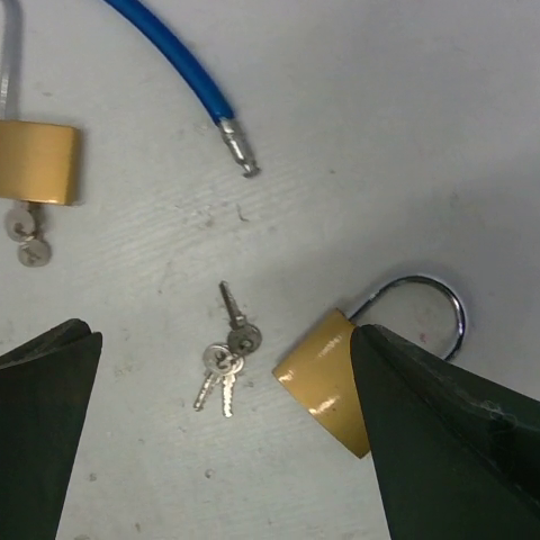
### Please estimate how far the key at (243, 340) lies ahead of the gripper tips along its pointing axis. In cm, please.
In the pointing direction, the distance still to close between the jaws and the key at (243, 340) is 6.7 cm.

### The long-shackled padlock at (30, 149) left of the gripper? Answer yes or no.
yes

### lateral delta fingertips to the key at (243, 340)
In cm, please.
Lining my fingers up with the key at (243, 340) takes a sideways move of 1.0 cm right.

### fingertips to the long-shackled padlock at (30, 149), forward component along the approach axis only (cm)?
Ignoring sideways offset, the long-shackled padlock at (30, 149) is ahead of the fingertips along the gripper's pointing direction by 14.8 cm.

